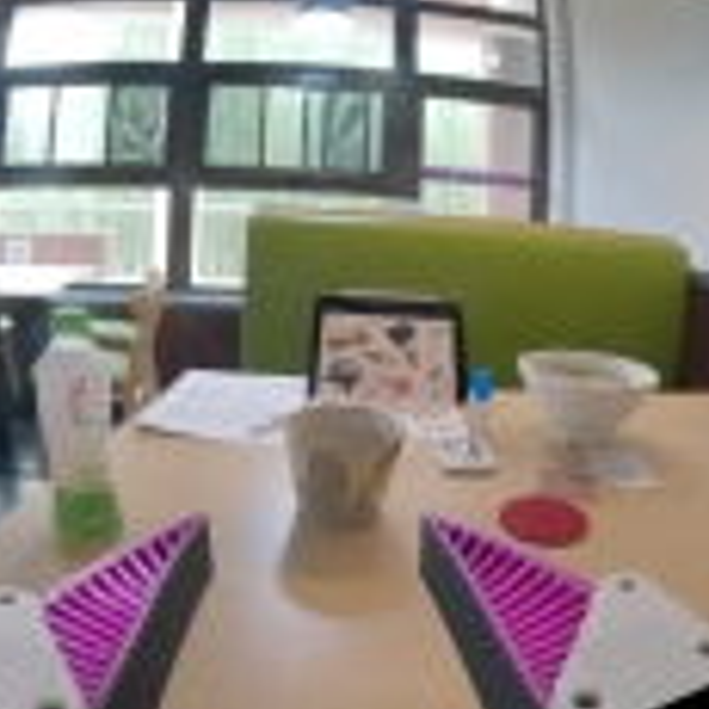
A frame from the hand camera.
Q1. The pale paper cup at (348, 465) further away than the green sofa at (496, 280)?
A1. no

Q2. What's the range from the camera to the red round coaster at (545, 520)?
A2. roughly 46.5 centimetres

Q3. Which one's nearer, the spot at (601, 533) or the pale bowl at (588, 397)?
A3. the spot at (601, 533)

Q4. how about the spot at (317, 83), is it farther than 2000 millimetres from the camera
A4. yes

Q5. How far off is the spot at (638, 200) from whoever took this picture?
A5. roughly 242.6 centimetres

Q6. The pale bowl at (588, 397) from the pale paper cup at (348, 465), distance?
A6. roughly 33.2 centimetres

